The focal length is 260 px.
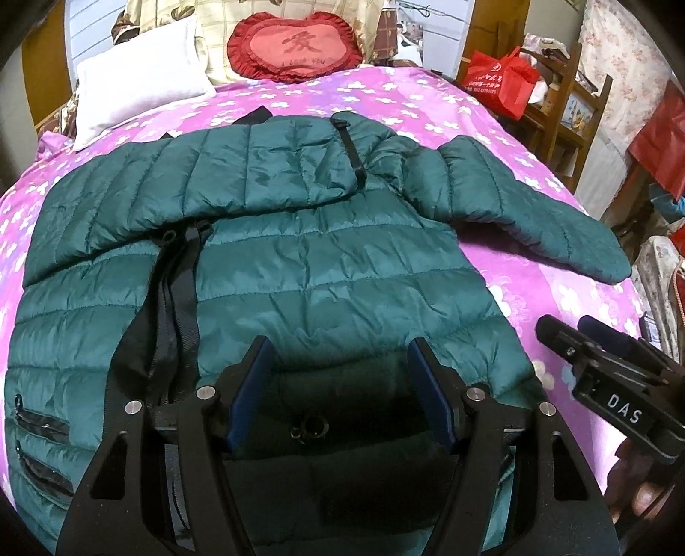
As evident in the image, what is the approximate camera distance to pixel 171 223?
0.540 ft

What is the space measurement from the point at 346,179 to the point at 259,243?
0.088 meters

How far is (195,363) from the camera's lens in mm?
121

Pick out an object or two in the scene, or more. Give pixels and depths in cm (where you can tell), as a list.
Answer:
- red bag (500, 81): 67.5 cm
- dark green quilted jacket (325, 257): 16.8 cm
- pink flowered bedspread (429, 102): 51.2 cm
- red heart cushion (295, 47)
- white pillow (141, 99)

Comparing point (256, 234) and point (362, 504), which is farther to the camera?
point (256, 234)

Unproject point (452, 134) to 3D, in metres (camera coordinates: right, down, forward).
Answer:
(0.212, -0.272, 0.407)

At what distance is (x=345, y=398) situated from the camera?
118 mm

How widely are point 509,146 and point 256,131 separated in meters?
0.534

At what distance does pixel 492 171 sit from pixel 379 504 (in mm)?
271

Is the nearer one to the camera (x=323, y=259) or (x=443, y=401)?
(x=443, y=401)

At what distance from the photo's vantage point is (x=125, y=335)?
109 mm

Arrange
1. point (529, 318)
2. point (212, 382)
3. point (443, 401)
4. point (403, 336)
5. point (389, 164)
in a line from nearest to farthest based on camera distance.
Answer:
point (443, 401) < point (212, 382) < point (403, 336) < point (529, 318) < point (389, 164)

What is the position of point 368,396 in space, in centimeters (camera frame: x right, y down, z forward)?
(1.4, 5.7, 12.0)

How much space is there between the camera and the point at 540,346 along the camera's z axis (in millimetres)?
172

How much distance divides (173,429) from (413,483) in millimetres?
107

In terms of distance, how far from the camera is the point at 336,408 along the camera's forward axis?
11.5 cm

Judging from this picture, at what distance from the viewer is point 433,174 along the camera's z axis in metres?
0.202

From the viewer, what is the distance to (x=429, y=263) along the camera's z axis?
17.3 cm
